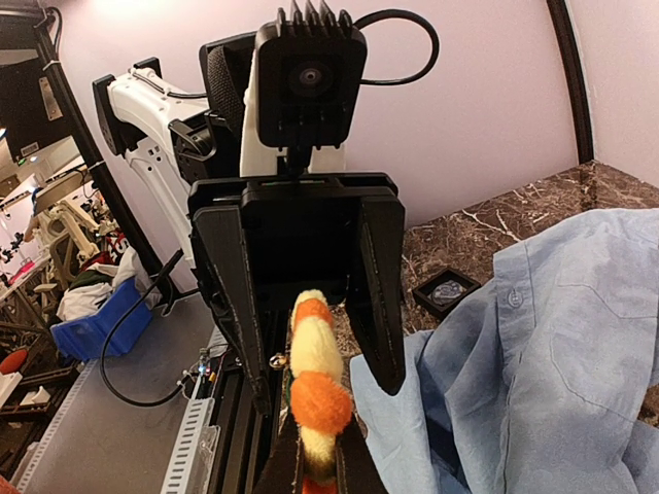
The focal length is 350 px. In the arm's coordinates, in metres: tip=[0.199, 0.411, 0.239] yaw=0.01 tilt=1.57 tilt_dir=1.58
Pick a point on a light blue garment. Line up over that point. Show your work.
Light blue garment: pixel (539, 371)
Where the gripper would land: (321, 426)
Offset right in the image ≈ 0.103 m
Offset up in the image ≈ 0.060 m
Image right, in the arm's axes = (cos(yaw), sin(yaw)) = (cos(0.01), sin(0.01)) = (1.000, 0.010)
Image up, in the arm's axes = (-sin(yaw), cos(yaw)) = (-0.010, 1.000)
Move = offset right * image right + offset up * image up = 0.103 * (1.000, 0.010) + 0.060 * (-0.010, 1.000) = (0.102, 0.061) m
Goal = tip + move = (0.199, 0.411) + (0.102, 0.061) = (0.301, 0.472) m
Distance to move = sqrt(0.102^2 + 0.061^2) = 0.119 m
Lined up before moving (within 0.02 m)? 0.119 >= 0.02, so no
